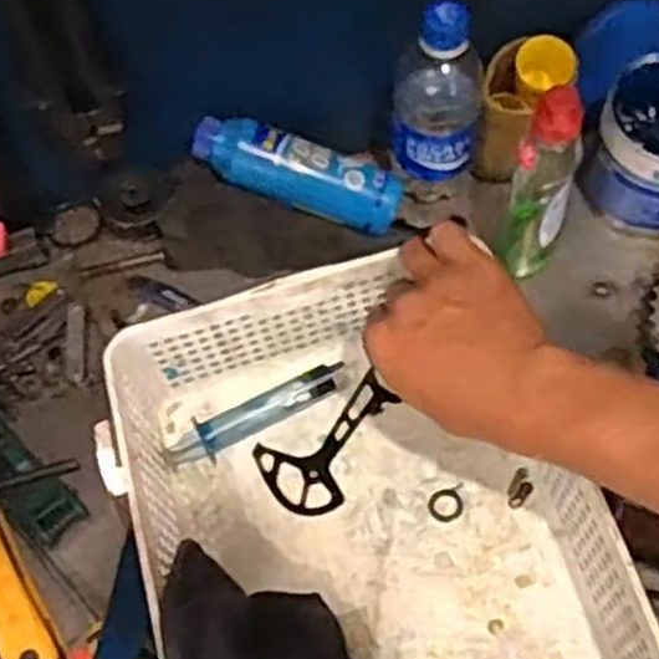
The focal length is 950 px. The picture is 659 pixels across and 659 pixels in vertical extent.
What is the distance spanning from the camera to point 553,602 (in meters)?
0.56

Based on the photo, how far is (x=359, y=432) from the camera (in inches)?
24.64

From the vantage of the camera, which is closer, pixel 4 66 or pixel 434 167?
pixel 4 66

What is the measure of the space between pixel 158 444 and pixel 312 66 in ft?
0.96

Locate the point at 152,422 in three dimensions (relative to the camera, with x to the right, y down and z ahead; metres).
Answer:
(-0.117, 0.062, 0.637)

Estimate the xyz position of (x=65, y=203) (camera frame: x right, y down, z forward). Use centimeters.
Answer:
(-20.1, -9.5, 74.6)

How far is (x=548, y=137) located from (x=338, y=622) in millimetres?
327

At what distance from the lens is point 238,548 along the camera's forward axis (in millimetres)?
593

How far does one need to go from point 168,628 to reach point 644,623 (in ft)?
0.81

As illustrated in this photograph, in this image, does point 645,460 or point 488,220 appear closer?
point 645,460

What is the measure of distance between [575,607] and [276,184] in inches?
13.97

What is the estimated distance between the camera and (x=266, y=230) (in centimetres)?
71.6

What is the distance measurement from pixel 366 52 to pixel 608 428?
1.201 feet

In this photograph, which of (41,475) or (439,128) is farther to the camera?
(439,128)

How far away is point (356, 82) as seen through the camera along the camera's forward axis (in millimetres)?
721

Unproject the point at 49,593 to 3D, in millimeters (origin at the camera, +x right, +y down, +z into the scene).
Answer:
(-177, 167, 600)

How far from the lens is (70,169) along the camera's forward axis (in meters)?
0.71

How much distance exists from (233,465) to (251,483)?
18mm

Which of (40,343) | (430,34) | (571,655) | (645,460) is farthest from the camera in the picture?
(40,343)

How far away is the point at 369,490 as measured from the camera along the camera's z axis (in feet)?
1.99

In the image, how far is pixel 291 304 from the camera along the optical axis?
0.59 m

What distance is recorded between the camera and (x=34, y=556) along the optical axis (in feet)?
2.01

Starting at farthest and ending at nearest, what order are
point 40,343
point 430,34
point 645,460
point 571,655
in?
point 40,343
point 430,34
point 571,655
point 645,460
